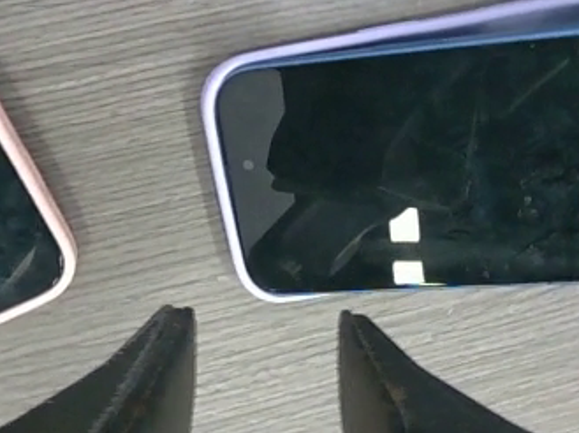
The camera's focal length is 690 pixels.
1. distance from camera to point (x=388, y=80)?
19.2 centimetres
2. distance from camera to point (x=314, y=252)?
21.0 centimetres
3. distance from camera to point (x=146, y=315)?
22.0 centimetres
